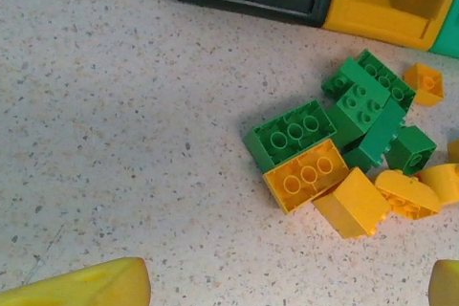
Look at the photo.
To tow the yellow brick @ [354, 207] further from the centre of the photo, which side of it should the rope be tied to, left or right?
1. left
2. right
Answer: 2.
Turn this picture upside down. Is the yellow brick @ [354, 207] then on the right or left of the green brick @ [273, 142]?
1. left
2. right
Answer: 1.
